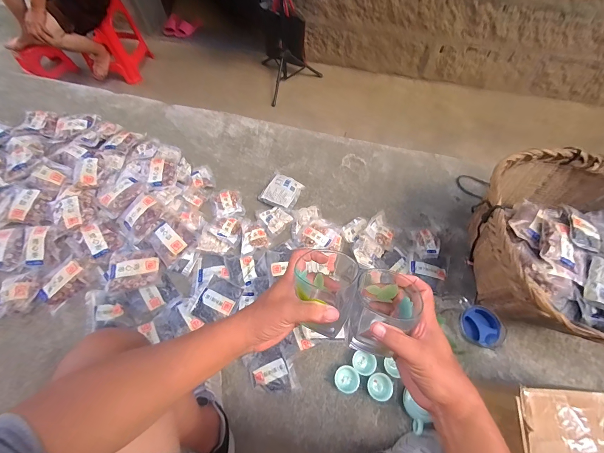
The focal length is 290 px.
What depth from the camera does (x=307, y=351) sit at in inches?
32.62

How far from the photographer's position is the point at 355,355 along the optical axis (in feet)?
2.699

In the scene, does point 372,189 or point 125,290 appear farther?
point 372,189

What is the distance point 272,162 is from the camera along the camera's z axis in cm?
112.1

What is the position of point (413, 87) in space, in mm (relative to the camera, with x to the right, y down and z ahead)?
(761, -946, 1961)

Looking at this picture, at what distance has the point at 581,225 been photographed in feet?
2.638

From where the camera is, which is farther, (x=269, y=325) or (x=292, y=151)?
(x=292, y=151)

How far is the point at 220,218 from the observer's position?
3.276 feet

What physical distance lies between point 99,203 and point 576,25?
2424mm

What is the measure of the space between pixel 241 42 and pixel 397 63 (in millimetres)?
1119

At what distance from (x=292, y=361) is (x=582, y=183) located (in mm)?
987

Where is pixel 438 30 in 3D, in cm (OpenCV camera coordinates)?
(81.4, -116.2, 170.8)

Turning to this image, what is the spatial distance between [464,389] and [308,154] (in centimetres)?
96.6

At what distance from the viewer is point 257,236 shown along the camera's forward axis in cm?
96.2

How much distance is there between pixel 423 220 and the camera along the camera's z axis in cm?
101.0

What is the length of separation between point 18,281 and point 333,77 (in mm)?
1956

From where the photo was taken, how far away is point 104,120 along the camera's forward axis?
1.201m

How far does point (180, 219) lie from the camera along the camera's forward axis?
3.191 ft

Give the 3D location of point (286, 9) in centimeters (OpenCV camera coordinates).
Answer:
(-9.0, -122.8, 162.5)

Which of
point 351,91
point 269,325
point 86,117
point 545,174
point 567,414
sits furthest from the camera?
point 351,91

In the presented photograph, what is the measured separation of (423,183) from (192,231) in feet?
2.772

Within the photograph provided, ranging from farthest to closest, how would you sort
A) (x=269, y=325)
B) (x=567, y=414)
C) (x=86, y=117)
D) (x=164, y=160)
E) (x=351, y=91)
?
(x=351, y=91)
(x=86, y=117)
(x=164, y=160)
(x=567, y=414)
(x=269, y=325)
